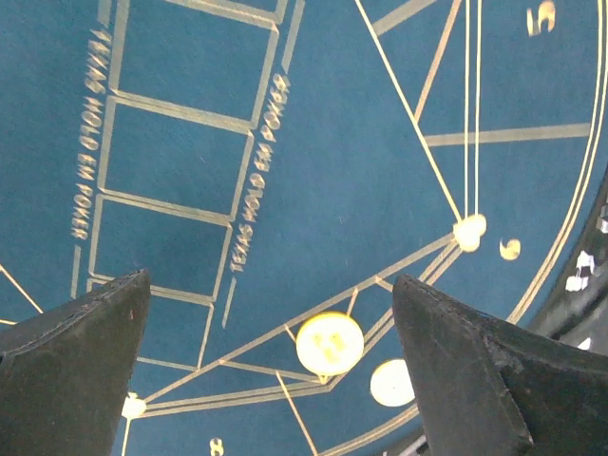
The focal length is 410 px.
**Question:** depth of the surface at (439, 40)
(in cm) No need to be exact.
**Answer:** That's 25 centimeters.

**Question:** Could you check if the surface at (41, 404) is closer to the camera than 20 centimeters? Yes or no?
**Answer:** yes

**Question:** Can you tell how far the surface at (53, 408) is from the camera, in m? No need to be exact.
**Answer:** That's 0.08 meters.

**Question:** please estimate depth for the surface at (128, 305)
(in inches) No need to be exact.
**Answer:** About 5 inches from the camera.

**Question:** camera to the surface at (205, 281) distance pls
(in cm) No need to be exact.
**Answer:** 29 centimeters or so.

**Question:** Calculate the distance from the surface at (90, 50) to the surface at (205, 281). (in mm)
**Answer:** Approximately 163 millimeters.

